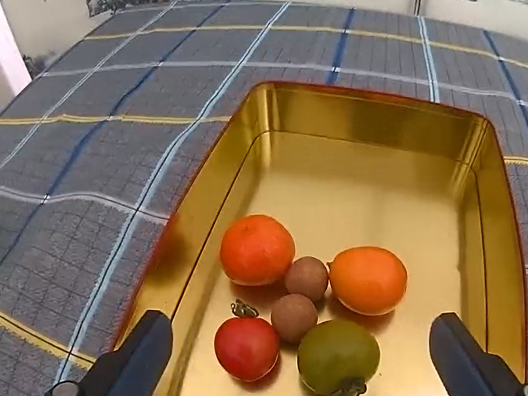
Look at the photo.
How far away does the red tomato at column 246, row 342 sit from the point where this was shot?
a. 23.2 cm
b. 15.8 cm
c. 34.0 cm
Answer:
b
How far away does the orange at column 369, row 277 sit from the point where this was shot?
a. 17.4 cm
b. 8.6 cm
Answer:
a
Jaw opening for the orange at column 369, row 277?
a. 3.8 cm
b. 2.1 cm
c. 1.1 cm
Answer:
a
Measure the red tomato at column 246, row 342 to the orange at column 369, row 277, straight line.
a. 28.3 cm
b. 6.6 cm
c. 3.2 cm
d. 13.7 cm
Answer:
b
